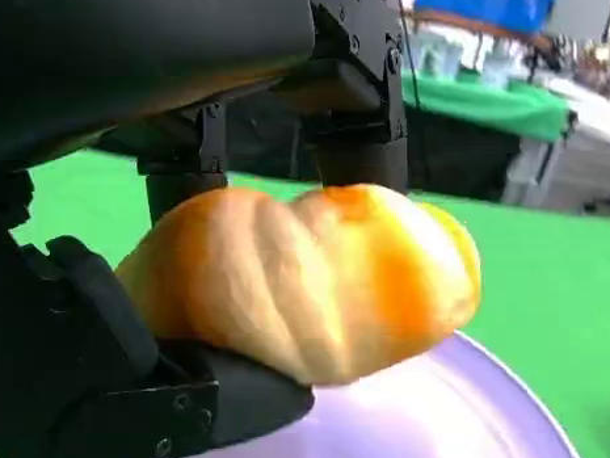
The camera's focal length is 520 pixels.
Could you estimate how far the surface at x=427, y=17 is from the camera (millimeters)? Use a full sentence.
The range from the camera to the surface at x=427, y=17 is 840 millimeters.
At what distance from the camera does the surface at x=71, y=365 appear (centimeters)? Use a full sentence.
Along the camera's viewing axis, the surface at x=71, y=365 is 8.2 centimeters out.
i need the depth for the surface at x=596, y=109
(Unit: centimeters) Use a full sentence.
The surface at x=596, y=109 has a depth from the camera of 107.4 centimeters.
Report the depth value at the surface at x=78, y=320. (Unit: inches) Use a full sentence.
The surface at x=78, y=320 is at a depth of 3.2 inches.
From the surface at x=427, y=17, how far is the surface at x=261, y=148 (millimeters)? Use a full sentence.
The 3D distance between the surface at x=427, y=17 and the surface at x=261, y=148 comes to 365 millimeters.
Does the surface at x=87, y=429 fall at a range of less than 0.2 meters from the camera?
Yes.
